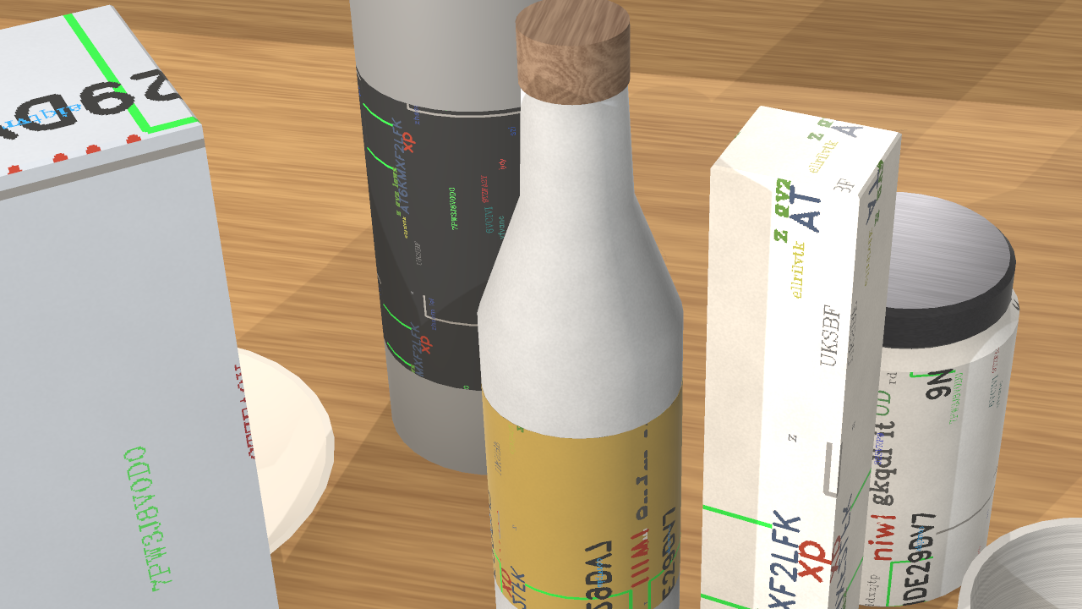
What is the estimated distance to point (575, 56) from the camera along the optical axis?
460 millimetres

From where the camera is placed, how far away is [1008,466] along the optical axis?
673 mm

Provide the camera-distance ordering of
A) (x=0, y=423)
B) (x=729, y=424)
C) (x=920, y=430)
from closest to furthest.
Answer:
(x=0, y=423), (x=729, y=424), (x=920, y=430)

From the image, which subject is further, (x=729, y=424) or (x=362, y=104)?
(x=362, y=104)

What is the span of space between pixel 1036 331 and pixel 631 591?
0.27 m

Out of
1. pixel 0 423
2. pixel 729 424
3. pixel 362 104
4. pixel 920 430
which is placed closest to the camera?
pixel 0 423

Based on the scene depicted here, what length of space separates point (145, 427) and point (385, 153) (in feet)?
0.97

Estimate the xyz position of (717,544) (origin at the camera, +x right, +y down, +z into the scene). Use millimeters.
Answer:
(53, 73, 545)

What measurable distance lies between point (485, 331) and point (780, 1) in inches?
21.57

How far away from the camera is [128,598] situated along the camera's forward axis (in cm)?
35.1

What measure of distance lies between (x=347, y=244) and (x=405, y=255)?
0.18 meters

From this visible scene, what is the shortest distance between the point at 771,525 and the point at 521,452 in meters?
0.08

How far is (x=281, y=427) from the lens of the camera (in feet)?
2.24

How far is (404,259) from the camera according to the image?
638 mm

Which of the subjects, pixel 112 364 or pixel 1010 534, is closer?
pixel 112 364

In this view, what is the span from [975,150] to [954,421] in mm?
330

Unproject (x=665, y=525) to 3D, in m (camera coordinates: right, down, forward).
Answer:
(0.038, 0.067, 0.547)

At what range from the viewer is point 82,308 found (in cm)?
31.4

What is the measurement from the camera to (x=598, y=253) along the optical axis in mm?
491

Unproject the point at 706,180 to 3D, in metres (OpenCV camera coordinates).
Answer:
(0.078, -0.059, 0.852)

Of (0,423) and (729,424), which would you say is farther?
(729,424)

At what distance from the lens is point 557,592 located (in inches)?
21.57

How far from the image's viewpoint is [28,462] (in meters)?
0.33
